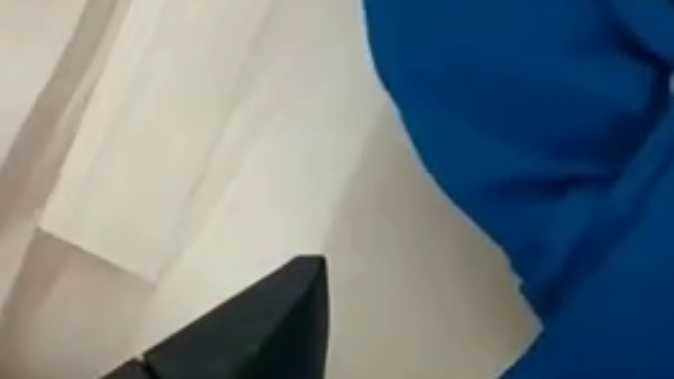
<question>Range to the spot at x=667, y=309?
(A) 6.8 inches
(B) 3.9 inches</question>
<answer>(A) 6.8 inches</answer>
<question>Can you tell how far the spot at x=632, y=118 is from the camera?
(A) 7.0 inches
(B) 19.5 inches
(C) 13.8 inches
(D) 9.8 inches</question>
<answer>(A) 7.0 inches</answer>
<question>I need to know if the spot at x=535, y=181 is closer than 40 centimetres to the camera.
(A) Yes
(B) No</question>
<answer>(A) Yes</answer>
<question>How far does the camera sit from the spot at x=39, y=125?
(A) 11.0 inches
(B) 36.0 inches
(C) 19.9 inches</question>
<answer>(A) 11.0 inches</answer>
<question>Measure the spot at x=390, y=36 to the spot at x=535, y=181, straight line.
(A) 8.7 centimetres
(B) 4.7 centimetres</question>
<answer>(B) 4.7 centimetres</answer>
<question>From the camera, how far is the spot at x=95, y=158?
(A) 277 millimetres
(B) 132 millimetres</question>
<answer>(A) 277 millimetres</answer>
